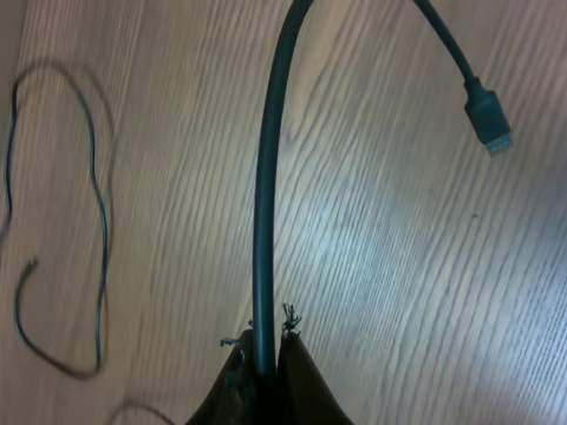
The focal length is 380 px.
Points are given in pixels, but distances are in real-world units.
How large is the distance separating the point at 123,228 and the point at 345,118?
288 millimetres

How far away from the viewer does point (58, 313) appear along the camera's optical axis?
49.1 centimetres

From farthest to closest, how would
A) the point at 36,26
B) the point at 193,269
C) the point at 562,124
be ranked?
the point at 36,26
the point at 193,269
the point at 562,124

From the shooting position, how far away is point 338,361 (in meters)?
0.400

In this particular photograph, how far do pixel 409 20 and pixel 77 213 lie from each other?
43.2 centimetres

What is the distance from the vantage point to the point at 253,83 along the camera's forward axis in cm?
40.3

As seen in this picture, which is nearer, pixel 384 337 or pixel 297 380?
pixel 297 380

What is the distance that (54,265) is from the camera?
1.599 feet

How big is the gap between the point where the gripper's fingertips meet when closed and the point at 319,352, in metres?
0.332

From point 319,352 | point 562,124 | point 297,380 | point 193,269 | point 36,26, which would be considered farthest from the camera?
point 36,26

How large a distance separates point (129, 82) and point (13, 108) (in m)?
0.178

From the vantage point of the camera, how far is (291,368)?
7.1 cm

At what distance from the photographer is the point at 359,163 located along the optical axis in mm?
380

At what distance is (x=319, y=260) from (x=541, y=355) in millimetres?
220

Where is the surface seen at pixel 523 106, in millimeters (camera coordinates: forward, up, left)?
(339, 94, -213)

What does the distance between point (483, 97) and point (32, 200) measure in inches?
21.05

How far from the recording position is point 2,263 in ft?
1.676

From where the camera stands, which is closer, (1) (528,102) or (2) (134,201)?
(1) (528,102)

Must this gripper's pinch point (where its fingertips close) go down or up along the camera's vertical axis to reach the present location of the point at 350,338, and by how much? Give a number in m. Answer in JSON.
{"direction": "down", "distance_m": 0.095}

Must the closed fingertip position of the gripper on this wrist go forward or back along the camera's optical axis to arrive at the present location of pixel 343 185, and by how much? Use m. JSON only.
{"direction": "forward", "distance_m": 0.291}

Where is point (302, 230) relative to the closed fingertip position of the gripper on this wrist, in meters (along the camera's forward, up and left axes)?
(0.306, 0.015, -0.022)

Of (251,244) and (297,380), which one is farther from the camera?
(251,244)

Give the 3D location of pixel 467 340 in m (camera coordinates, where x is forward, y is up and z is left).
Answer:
(0.366, -0.122, -0.175)

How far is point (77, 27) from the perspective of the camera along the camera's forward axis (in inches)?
17.91

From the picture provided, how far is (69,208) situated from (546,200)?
0.521 metres

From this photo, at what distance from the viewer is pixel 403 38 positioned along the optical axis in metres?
0.362

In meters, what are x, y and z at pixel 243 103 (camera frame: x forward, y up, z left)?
(0.407, 0.116, 0.042)
